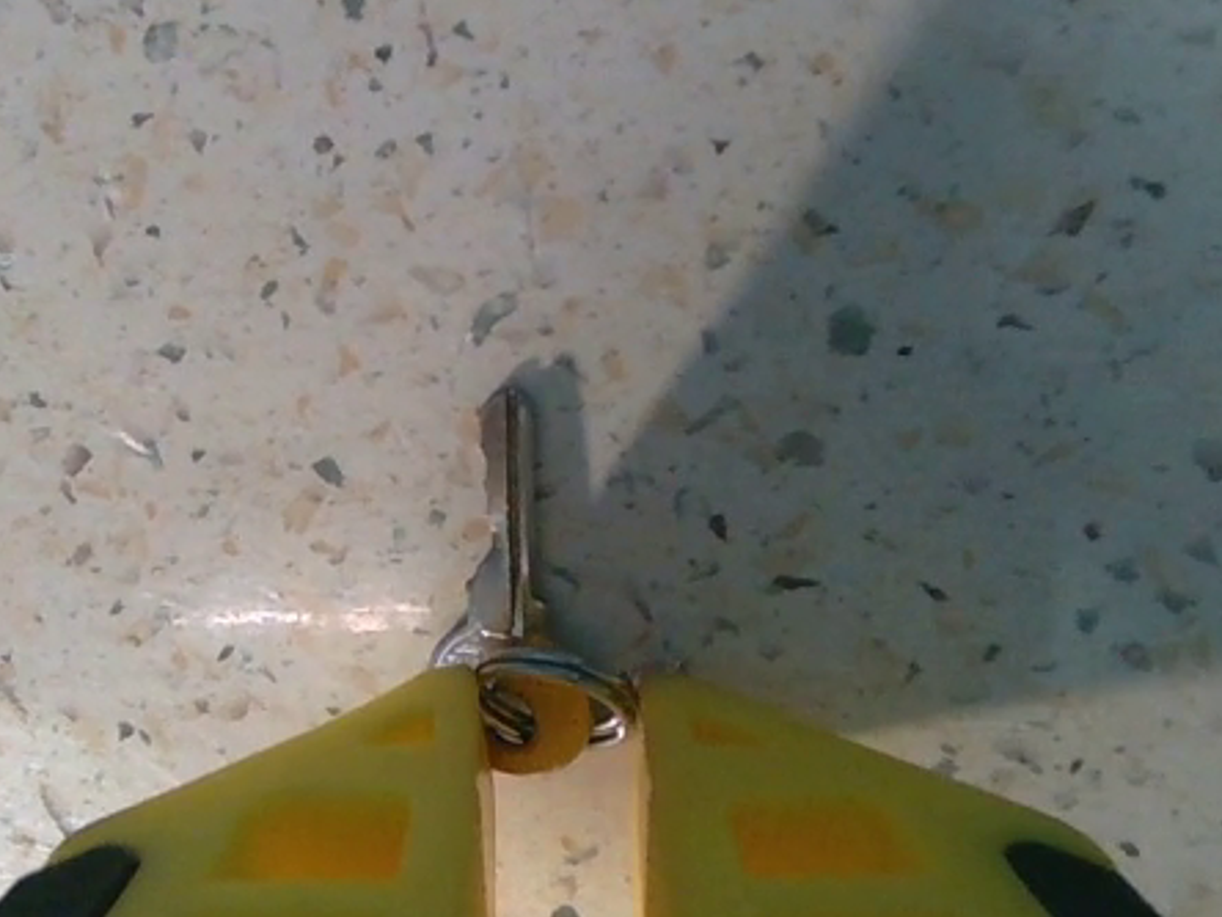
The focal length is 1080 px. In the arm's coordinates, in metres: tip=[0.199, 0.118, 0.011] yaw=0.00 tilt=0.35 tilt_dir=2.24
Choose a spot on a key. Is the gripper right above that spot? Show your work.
Key: pixel (510, 519)
Going straight down, the gripper lands at: (565, 733)
Gap right in the image ≈ -0.005 m
Gap up in the image ≈ 0.019 m
Image right, in the arm's axes = (cos(yaw), sin(yaw)) = (cos(0.00), sin(0.00)) = (1.000, 0.000)
Image up, in the arm's axes = (-sin(yaw), cos(yaw)) = (0.000, 1.000)
Move = gap right × image right + gap up × image up = -0.005 × (1.000, 0.000) + 0.019 × (0.000, 1.000) = (-0.005, 0.019) m
Target = tip + move = (0.199, 0.118) + (-0.005, 0.019) = (0.194, 0.137) m
Distance to move = √((-0.005)² + 0.019²) = 0.01965 m
Lined up (within 0.02 m)? 0.01965 < 0.02, so yes
